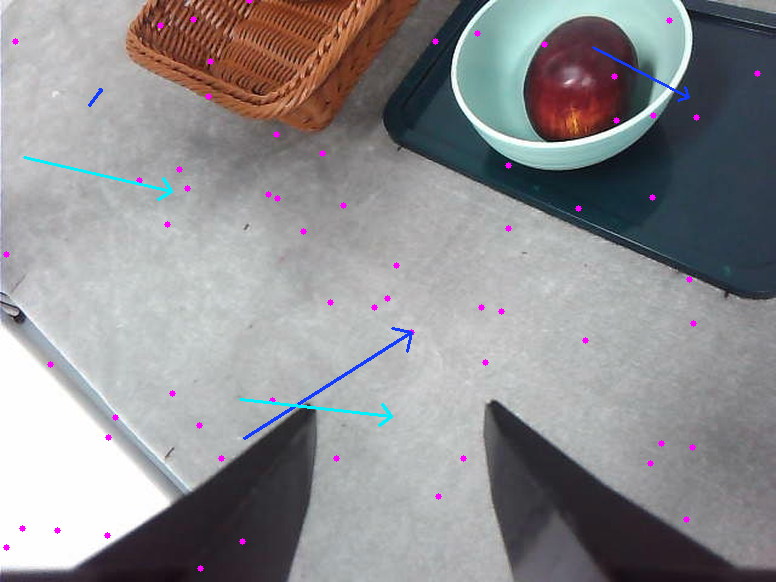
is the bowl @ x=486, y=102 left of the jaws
No.
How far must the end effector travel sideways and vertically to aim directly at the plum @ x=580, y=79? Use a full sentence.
To face the plum @ x=580, y=79 head-on, the hand should translate 9.3cm to the right and 7.1cm up.
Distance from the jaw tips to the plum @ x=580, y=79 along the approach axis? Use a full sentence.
The remaining forward travel before the fingers are even with the plum @ x=580, y=79 is 19.8cm.
